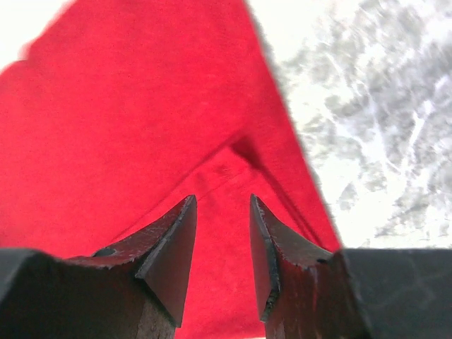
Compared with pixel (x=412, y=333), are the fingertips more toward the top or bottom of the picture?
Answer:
Top
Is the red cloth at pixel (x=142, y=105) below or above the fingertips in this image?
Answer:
Above
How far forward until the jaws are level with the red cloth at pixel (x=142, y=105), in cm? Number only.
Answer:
10.8
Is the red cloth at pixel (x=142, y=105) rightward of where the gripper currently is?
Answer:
No
